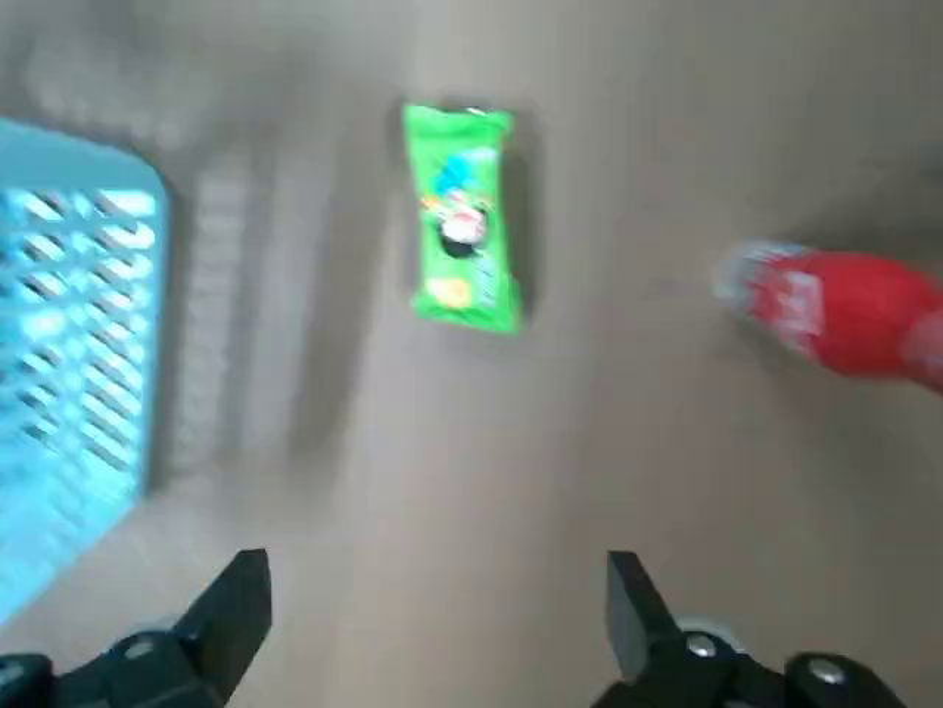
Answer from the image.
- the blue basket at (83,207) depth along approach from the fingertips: 14.9 cm.
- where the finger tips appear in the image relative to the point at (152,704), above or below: Above.
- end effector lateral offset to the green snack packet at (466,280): 0.4 cm right.
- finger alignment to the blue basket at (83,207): 19.3 cm left and 11.5 cm up.
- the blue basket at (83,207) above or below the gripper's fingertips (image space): Above.
